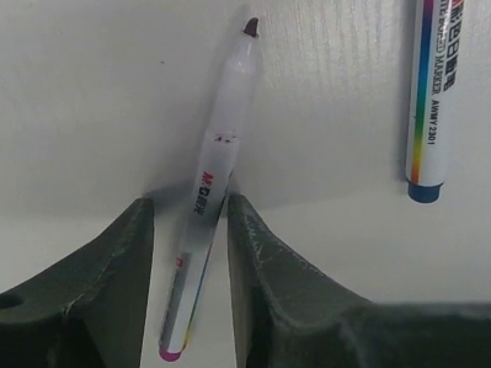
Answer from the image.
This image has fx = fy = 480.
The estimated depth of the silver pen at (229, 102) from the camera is 13 cm.
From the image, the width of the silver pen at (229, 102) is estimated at 1 cm.
